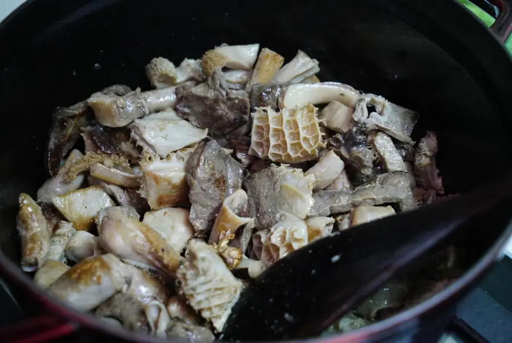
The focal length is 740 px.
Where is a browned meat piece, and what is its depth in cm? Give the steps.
Position in the image: (130, 105)
Endpoints: (94, 111), (193, 84)
Span in pixels = sqrt((193 - 94)^2 + (111 - 84)^2) = 103 px
Actual span ≈ 5.2 cm
Distance = focal length * actual span / span in pixels = 740 * 5.2 / 103 = 37.4 cm
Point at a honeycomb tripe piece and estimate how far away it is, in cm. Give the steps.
Position in the image: (208, 284)
Endpoints: (191, 240), (223, 327)
Span in pixels = sqrt((223 - 191)^2 + (327 - 240)^2) = 93 px
Actual span ≈ 3.7 cm
Distance = focal length * actual span / span in pixels = 740 * 3.7 / 93 = 29.4 cm
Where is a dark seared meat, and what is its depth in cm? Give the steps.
Position in the image: (365, 195)
Endpoints: (312, 207), (409, 187)
Span in pixels = sqrt((409 - 312)^2 + (207 - 187)^2) = 99 px
Actual span ≈ 4.7 cm
Distance = focal length * actual span / span in pixels = 740 * 4.7 / 99 = 35.1 cm
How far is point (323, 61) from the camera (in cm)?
40.3
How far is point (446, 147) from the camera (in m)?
0.36
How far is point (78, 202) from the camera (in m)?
0.35
